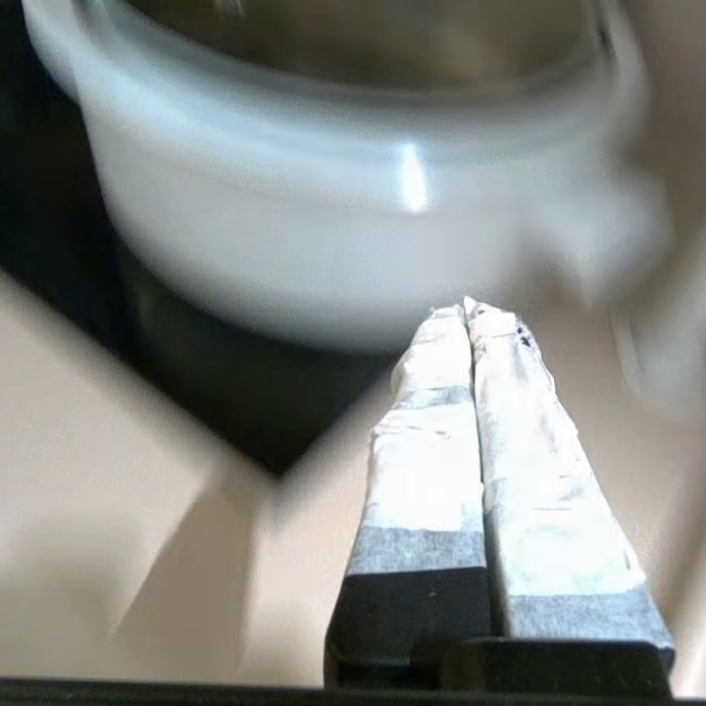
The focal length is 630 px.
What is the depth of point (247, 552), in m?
0.24
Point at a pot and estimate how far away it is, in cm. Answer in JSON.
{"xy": [297, 226], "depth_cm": 29.7}
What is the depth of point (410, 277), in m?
0.33
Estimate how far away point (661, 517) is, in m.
0.29
